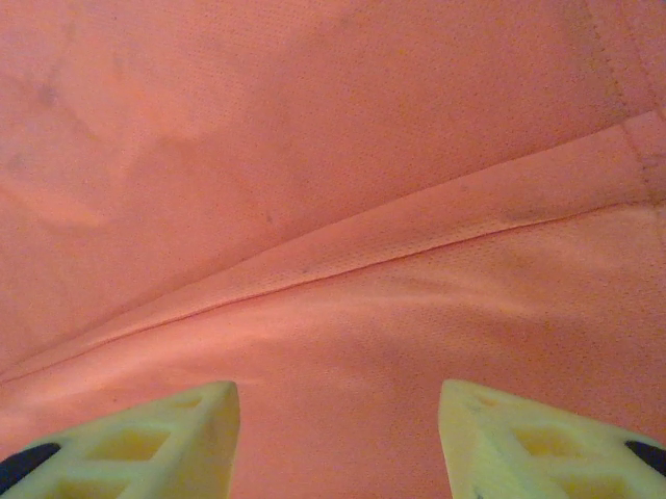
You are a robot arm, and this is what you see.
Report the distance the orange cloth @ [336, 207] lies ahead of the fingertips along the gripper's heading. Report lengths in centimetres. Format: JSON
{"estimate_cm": 6.7}
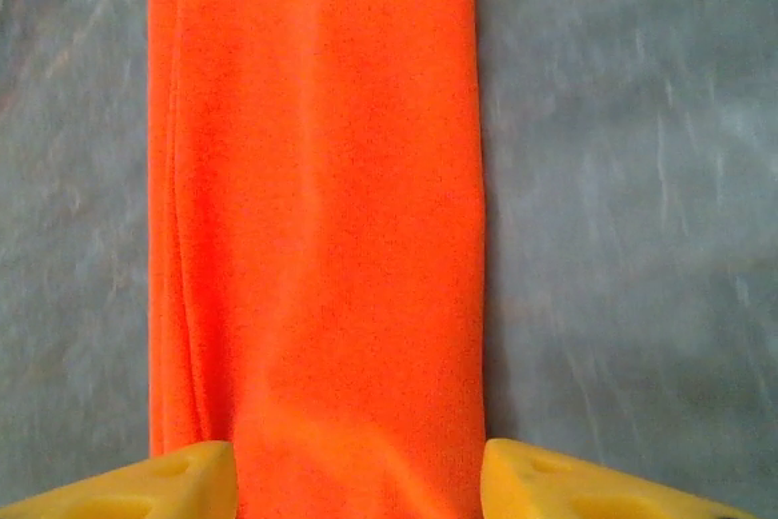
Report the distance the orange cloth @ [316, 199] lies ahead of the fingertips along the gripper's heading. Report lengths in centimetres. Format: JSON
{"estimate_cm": 10.2}
